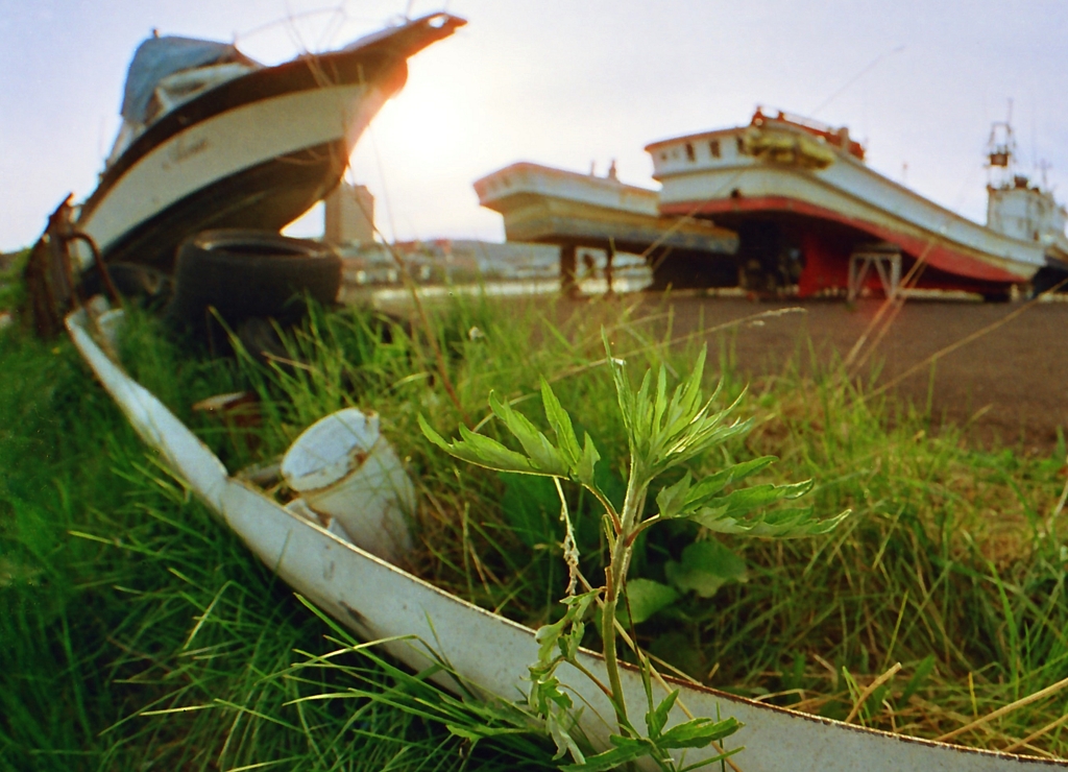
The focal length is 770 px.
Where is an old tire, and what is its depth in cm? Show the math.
Location: (249, 278)
Opposite edges: (174, 284), (339, 269)
Size in pixels = sqrt((339 - 174)**2 + (284 - 269)**2) = 166 px
True size ~ 102.6 cm
Distance = focal length * true size / size in pixels = 770 * 102.6 / 166 = 475.9 cm
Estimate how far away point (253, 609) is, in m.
2.98
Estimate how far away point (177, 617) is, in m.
3.07
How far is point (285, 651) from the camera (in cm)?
279.3
